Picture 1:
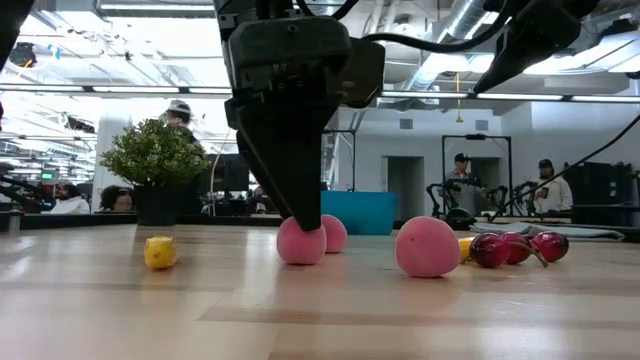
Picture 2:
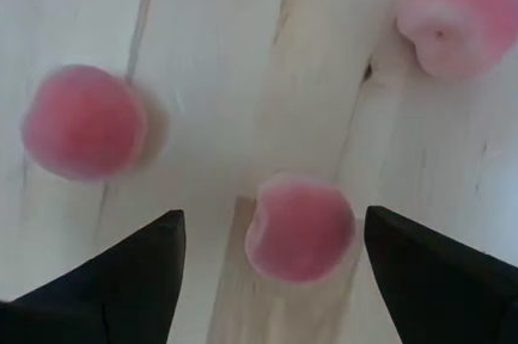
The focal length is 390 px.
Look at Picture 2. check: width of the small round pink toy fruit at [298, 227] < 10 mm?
No

